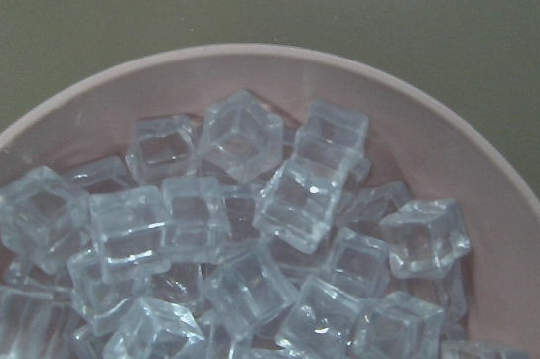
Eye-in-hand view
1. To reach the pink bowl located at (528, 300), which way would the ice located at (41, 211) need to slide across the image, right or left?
Right
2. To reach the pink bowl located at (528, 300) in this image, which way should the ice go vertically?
Down
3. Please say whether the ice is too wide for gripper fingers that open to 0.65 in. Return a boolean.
True
